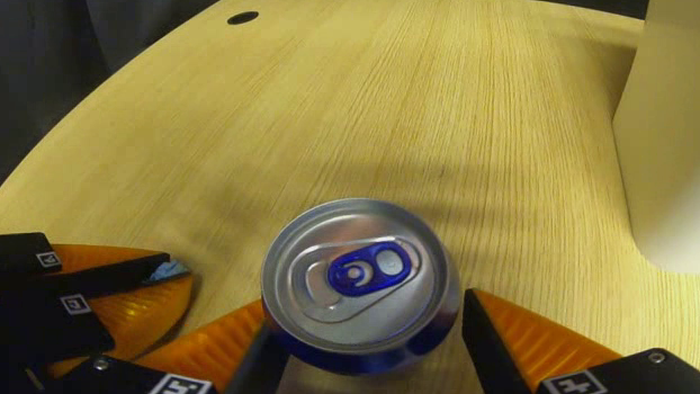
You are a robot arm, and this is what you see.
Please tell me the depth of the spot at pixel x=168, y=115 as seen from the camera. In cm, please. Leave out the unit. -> 35.1
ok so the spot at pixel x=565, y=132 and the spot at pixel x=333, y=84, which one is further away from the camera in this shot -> spot at pixel x=333, y=84
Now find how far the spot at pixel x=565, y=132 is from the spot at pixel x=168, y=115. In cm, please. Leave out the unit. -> 39.5
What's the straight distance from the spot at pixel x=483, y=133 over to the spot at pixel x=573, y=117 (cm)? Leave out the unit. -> 8.9
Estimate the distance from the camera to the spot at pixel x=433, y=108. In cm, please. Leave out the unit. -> 30.4
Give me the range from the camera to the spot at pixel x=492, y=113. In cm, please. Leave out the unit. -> 28.9
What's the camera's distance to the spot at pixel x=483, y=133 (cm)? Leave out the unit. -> 27.5
